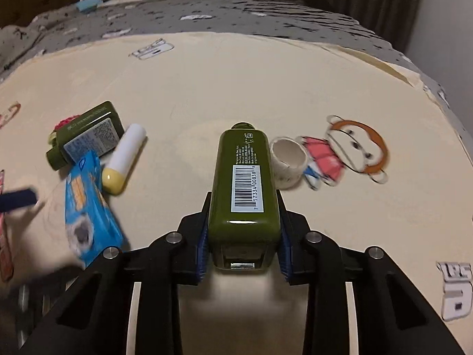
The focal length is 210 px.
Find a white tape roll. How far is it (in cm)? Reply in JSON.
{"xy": [288, 155], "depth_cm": 15.4}
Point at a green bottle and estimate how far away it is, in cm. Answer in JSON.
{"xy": [244, 214], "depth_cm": 8.4}
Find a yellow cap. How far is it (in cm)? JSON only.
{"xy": [112, 180], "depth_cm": 14.0}
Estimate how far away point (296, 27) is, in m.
0.472
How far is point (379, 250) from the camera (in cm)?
6.2
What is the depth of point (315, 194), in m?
0.158
